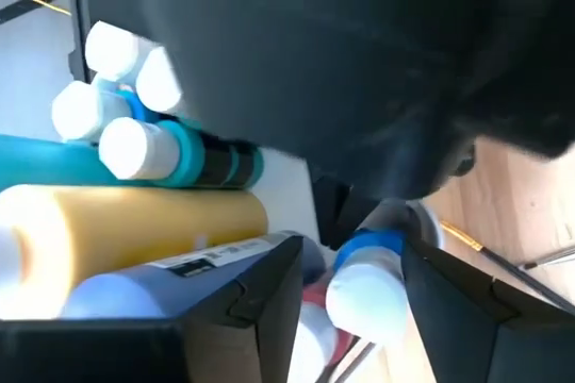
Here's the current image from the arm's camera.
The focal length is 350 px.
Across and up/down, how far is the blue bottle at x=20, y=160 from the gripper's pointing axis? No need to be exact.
Move the gripper 13 cm left and 2 cm up.
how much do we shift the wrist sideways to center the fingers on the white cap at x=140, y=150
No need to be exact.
Looks like 9 cm left.
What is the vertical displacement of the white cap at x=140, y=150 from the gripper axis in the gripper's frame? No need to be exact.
Roughly 2 cm up.
